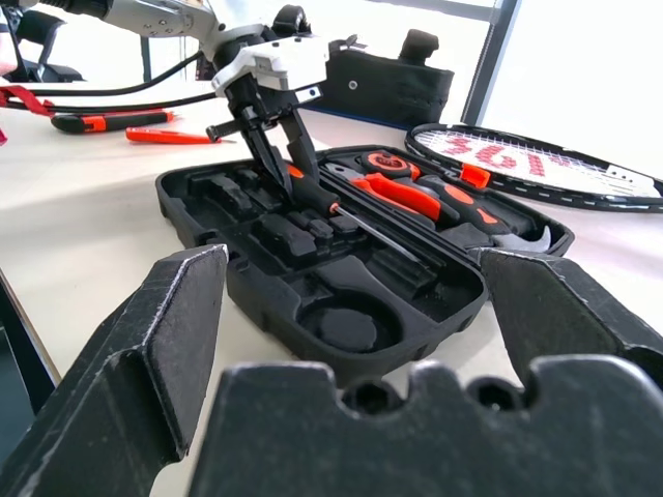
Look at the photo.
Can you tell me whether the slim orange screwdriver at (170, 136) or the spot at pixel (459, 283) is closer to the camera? The spot at pixel (459, 283), it seems.
